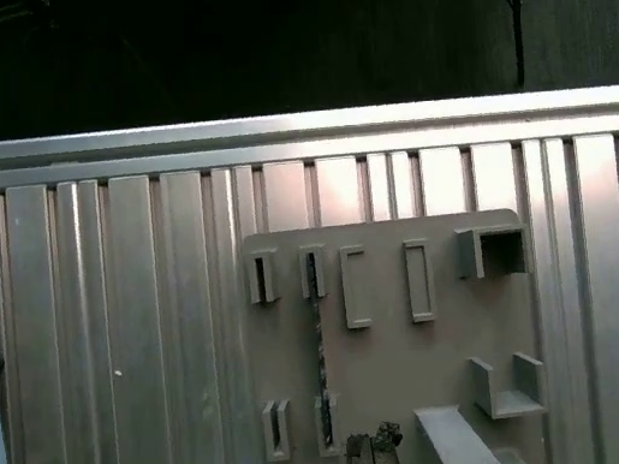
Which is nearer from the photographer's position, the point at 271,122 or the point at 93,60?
the point at 271,122

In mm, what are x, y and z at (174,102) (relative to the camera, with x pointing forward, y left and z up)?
(1229, 337, 324)

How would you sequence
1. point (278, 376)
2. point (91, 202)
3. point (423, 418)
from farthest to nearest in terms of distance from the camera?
1. point (91, 202)
2. point (278, 376)
3. point (423, 418)

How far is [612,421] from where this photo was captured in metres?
0.340

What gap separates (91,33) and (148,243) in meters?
1.116

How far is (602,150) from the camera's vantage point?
35.4cm

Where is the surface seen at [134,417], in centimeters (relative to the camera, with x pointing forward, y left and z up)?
(36.0, 13.2, -14.0)

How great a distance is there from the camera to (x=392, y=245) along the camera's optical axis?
0.351m

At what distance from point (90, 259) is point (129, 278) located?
0.033 meters

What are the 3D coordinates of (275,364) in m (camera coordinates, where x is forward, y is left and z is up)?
(0.351, 0.025, -0.098)

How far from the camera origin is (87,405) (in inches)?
14.25

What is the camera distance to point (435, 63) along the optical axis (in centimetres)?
120.7

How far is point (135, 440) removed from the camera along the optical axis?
14.11 inches

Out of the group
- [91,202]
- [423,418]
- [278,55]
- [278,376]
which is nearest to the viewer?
[423,418]

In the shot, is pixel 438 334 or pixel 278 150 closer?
pixel 438 334

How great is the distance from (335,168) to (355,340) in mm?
130

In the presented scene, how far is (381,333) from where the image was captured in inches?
13.67

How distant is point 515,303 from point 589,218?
8.8 cm

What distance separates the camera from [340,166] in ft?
1.196

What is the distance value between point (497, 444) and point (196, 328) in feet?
0.789

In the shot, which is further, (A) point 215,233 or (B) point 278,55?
(B) point 278,55

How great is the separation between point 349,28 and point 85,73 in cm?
67.9

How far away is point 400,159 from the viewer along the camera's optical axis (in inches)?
14.28
